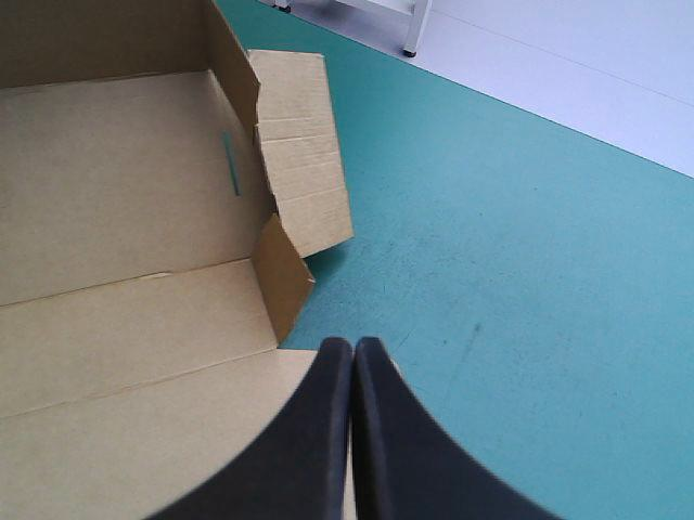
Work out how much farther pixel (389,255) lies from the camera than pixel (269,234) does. 7.4 centimetres.
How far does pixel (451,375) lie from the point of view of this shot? 47.9 centimetres.
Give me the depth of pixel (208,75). 52.7 centimetres.
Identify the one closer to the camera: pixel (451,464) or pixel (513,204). Pixel (451,464).
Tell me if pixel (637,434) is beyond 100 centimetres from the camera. No.
